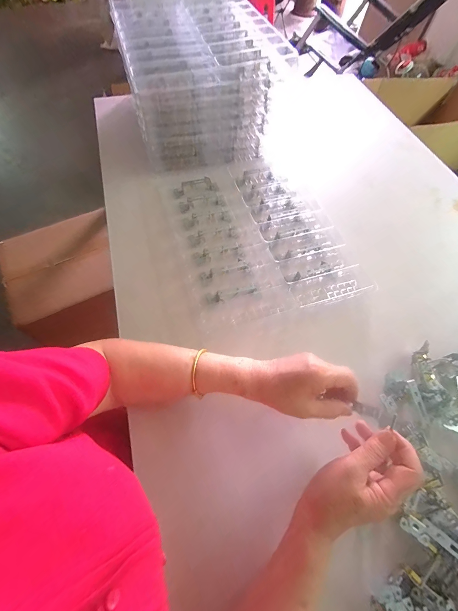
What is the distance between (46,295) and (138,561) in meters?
0.770

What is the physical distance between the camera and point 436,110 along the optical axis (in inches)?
77.86

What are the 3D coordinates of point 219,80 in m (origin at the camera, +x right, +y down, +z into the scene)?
(-0.019, -0.470, 0.557)

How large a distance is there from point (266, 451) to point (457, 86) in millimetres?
2745

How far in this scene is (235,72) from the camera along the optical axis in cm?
55.0

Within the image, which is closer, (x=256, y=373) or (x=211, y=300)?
(x=256, y=373)

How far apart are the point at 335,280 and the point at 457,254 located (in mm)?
313

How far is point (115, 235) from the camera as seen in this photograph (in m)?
0.569

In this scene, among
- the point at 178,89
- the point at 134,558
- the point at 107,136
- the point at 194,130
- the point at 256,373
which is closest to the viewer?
the point at 134,558

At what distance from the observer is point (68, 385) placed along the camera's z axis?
0.257 meters

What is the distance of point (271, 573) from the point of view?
286mm

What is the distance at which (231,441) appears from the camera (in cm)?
41.4

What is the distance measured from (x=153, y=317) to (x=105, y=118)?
0.713 m

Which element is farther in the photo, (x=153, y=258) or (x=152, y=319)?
(x=153, y=258)

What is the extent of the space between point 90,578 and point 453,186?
0.979m

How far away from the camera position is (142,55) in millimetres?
563

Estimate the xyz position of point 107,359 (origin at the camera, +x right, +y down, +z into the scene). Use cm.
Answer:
(-16.0, 7.1, 35.2)

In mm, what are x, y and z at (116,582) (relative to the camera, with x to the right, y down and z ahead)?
(-89, 218, 211)

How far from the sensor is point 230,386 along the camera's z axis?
1.119 ft

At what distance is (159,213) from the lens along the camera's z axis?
0.606 metres

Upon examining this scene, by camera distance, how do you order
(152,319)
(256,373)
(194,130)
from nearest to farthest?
(256,373), (152,319), (194,130)

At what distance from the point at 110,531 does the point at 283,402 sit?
0.208 m

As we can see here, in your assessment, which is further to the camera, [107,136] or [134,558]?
[107,136]
